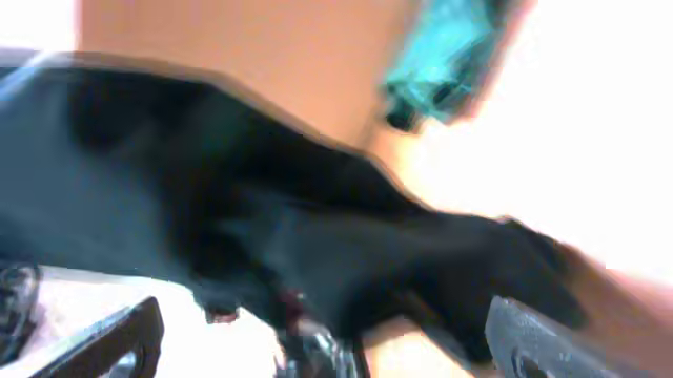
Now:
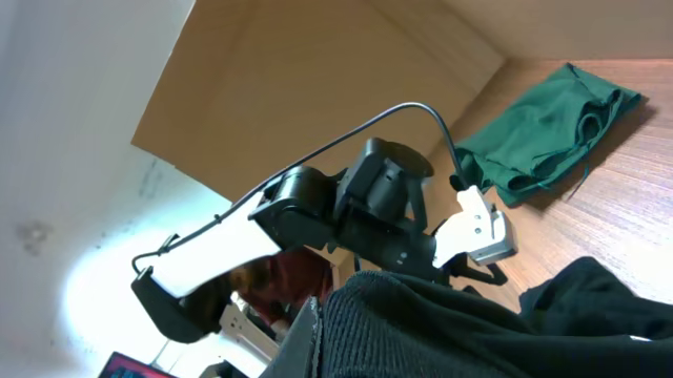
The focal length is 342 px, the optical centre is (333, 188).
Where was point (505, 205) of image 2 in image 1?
[442, 124]
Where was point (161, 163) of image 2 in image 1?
hidden
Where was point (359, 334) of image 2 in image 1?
on the gripper
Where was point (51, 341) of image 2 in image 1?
out of view
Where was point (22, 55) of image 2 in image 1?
out of view
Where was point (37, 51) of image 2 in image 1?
out of view
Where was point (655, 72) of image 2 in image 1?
out of view
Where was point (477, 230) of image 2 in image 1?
moved
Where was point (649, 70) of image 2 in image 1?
out of view
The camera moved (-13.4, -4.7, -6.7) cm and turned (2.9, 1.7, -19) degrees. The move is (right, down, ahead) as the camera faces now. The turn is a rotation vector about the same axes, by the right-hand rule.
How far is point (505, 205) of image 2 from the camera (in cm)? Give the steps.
Same point in image 1: (442, 124)
Lens distortion: small
Without the rotation = (442, 124) rotated by (-2.9, -1.7, 19) degrees = (442, 179)
Disparity in x = 442 - 505 = -63 px
Pixels from centre = 442 - 333 = 109 px
Depth = (focal length · move right - pixels from centre · move ahead) / disparity = (342 · (-13.4) - 109 · (-6.7)) / (-63) = (-4582.8 - (-730.3)) / (-63) = -3852.5 / (-63) = 61.2 cm
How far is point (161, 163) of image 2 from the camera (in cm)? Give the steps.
Same point in image 1: hidden, so can't triangulate
Estimated depth ≈ 228.1 cm
